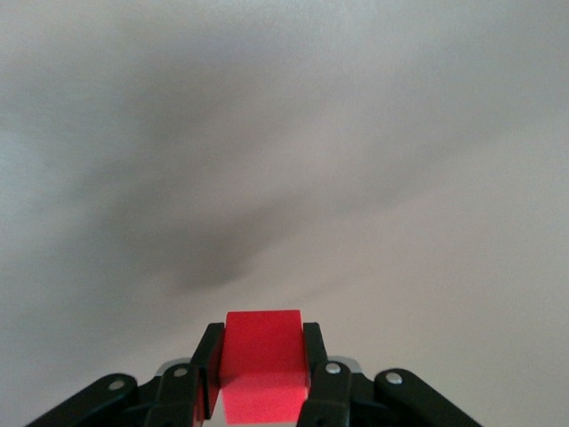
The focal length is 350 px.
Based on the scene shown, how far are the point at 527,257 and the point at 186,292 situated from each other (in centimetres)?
29.3

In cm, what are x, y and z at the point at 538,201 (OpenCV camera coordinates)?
(20.0, -1.1, 27.1)

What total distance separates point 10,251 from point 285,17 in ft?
0.803

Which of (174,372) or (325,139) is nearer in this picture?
(174,372)

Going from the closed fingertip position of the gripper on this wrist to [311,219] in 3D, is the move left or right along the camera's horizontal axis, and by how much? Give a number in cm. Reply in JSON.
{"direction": "right", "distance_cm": 2.9}

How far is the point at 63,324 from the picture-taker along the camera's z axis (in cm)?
28.1

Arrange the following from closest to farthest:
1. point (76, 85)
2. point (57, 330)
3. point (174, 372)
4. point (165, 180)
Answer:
point (174, 372) → point (76, 85) → point (165, 180) → point (57, 330)

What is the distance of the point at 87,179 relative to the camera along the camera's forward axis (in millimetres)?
222

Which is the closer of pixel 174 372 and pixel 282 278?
pixel 174 372

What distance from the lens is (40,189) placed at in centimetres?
22.1

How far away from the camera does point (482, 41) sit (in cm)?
20.5

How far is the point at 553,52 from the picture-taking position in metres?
0.213

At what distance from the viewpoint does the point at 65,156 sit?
213 mm

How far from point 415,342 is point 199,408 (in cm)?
27.9

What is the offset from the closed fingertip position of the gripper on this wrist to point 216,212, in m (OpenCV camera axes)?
(-0.039, -0.062, 0.081)

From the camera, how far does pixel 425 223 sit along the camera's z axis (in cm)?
26.9

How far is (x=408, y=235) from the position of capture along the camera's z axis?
272 mm

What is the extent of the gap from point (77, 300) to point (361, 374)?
0.241 m

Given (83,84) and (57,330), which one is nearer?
(83,84)

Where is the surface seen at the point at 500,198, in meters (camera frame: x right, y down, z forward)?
(0.166, -0.013, 0.266)

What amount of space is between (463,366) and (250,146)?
324 mm

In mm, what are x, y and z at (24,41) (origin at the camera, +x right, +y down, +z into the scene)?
(-137, -91, 178)

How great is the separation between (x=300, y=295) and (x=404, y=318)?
105mm

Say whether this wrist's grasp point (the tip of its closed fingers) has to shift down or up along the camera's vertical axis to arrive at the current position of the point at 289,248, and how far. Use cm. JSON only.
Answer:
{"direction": "up", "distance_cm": 3.4}

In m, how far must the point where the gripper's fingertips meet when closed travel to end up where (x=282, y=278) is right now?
0.112

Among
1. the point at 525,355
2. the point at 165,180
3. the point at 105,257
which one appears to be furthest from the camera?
the point at 525,355

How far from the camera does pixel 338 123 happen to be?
222 mm
